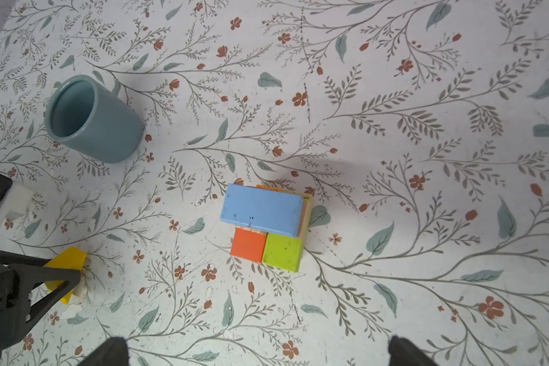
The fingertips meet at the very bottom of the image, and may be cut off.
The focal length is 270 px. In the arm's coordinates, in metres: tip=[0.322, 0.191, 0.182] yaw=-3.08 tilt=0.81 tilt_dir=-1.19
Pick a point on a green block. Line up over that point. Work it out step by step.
Green block: at (281, 256)
Going straight down, the gripper lands at: (315, 312)
Offset right in the image ≈ -0.018 m
Offset up in the image ≈ 0.043 m
Image right, in the arm's axes = (cos(yaw), sin(yaw)) = (cos(-3.08), sin(-3.08)) = (-0.998, -0.062)
Image up, in the arm's axes = (-sin(yaw), cos(yaw)) = (0.062, -0.998)
Move = offset right × image right + offset up × image up = -0.018 × (-0.998, -0.062) + 0.043 × (0.062, -0.998) = (0.021, -0.042) m
New position = tip + move = (0.322, 0.191) + (0.021, -0.042) = (0.343, 0.149) m
Distance to move = √(0.021² + (-0.042)²) = 0.047 m
Lined up to begin with (within 0.02 m)? 0.047 ≥ 0.02, so no
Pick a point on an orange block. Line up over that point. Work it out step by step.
Orange block: at (249, 241)
Going straight down, the gripper lands at: (315, 312)
Offset right in the image ≈ -0.047 m
Offset up in the image ≈ 0.057 m
Image right, in the arm's axes = (cos(yaw), sin(yaw)) = (cos(-3.08), sin(-3.08)) = (-0.998, -0.062)
Image up, in the arm's axes = (-sin(yaw), cos(yaw)) = (0.062, -0.998)
Move = offset right × image right + offset up × image up = -0.047 × (-0.998, -0.062) + 0.057 × (0.062, -0.998) = (0.050, -0.054) m
New position = tip + move = (0.322, 0.191) + (0.050, -0.054) = (0.372, 0.137) m
Distance to move = √(0.050² + (-0.054)²) = 0.074 m
Lined up to begin with (within 0.02 m)? 0.074 ≥ 0.02, so no
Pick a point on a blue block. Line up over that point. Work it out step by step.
Blue block: at (260, 209)
Going straight down, the gripper lands at: (315, 312)
Offset right in the image ≈ -0.027 m
Offset up in the image ≈ 0.074 m
Image right, in the arm's axes = (cos(yaw), sin(yaw)) = (cos(-3.08), sin(-3.08)) = (-0.998, -0.062)
Image up, in the arm's axes = (-sin(yaw), cos(yaw)) = (0.062, -0.998)
Move = offset right × image right + offset up × image up = -0.027 × (-0.998, -0.062) + 0.074 × (0.062, -0.998) = (0.032, -0.072) m
New position = tip + move = (0.322, 0.191) + (0.032, -0.072) = (0.354, 0.119) m
Distance to move = √(0.032² + (-0.072)²) = 0.079 m
Lined up to begin with (within 0.02 m)? 0.079 ≥ 0.02, so no
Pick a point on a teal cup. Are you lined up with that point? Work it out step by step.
Teal cup: at (92, 122)
Going straight down, the gripper lands at: (315, 312)
Offset right in the image ≈ -0.209 m
Offset up in the image ≈ 0.177 m
Image right, in the arm's axes = (cos(yaw), sin(yaw)) = (cos(-3.08), sin(-3.08)) = (-0.998, -0.062)
Image up, in the arm's axes = (-sin(yaw), cos(yaw)) = (0.062, -0.998)
Move = offset right × image right + offset up × image up = -0.209 × (-0.998, -0.062) + 0.177 × (0.062, -0.998) = (0.220, -0.164) m
New position = tip + move = (0.322, 0.191) + (0.220, -0.164) = (0.542, 0.027) m
Distance to move = √(0.220² + (-0.164)²) = 0.274 m
Lined up (within 0.02 m)? 0.274 ≥ 0.02, so no
